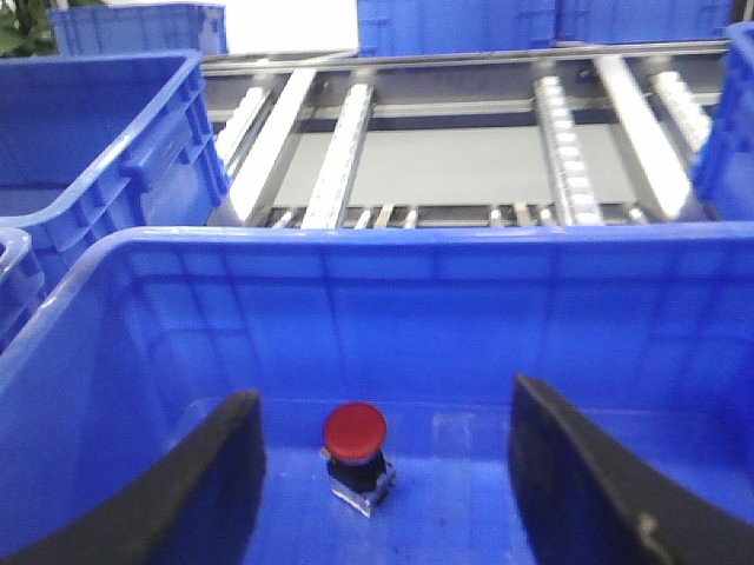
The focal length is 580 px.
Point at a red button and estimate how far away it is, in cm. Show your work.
Pixel: (355, 432)
Endpoints: (323, 431), (385, 431)
Size in the image = 385 - 323 = 62 px
Real size ≈ 3.6 cm
Depth = focal length · real size / size in the image = 580 · 3.6 / 62 = 33.7 cm
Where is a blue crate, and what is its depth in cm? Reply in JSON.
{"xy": [108, 152], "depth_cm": 44.3}
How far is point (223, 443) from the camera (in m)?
0.091
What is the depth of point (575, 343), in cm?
36.8
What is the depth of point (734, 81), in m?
0.506
